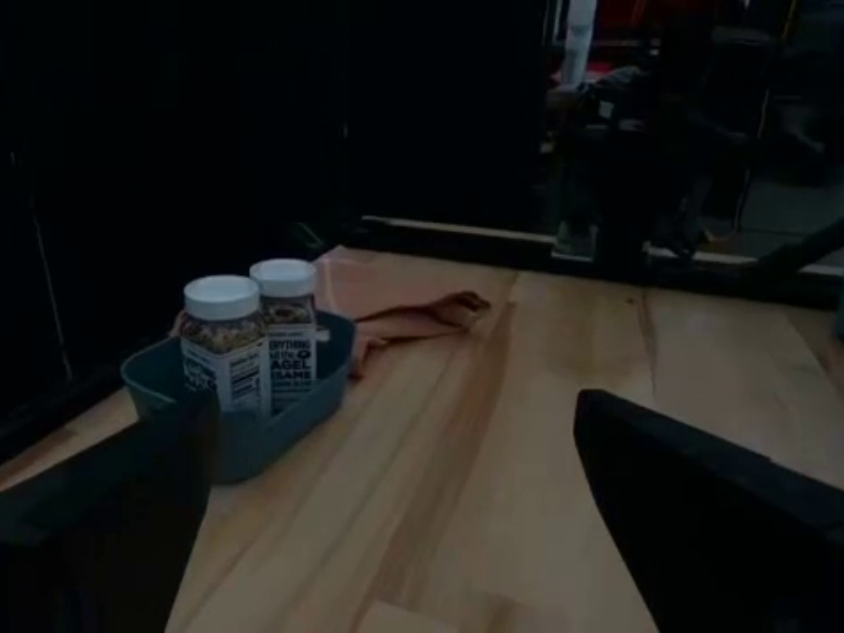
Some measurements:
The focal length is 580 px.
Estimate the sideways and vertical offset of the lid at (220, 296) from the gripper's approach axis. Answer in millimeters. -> 89 mm left and 47 mm down
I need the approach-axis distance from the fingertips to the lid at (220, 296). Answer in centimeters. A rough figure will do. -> 23 cm
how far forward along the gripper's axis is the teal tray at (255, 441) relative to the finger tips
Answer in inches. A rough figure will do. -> 8 in
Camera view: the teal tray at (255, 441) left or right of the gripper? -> left
